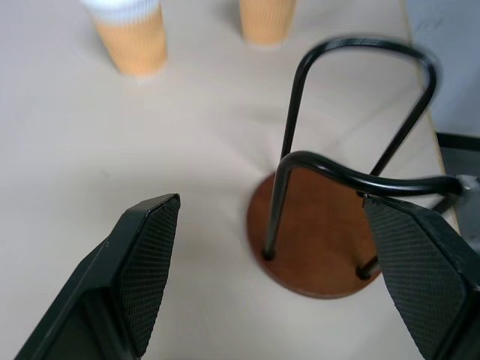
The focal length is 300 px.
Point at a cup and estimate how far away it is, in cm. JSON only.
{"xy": [267, 19], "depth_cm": 31.4}
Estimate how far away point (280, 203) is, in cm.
15.1
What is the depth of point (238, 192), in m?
0.25
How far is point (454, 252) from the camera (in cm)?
6.4
